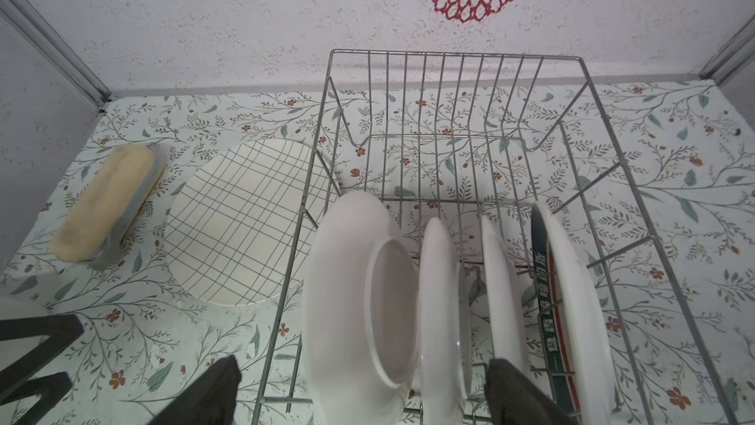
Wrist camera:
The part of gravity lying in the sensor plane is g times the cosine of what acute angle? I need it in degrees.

Roughly 60 deg.

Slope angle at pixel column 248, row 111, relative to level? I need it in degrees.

Roughly 0 deg.

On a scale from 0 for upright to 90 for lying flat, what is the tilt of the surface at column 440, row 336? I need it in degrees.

Roughly 47 deg.

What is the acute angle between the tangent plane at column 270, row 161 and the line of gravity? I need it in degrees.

Roughly 86 deg.

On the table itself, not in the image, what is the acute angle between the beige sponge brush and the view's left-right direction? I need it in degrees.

Roughly 80 deg.

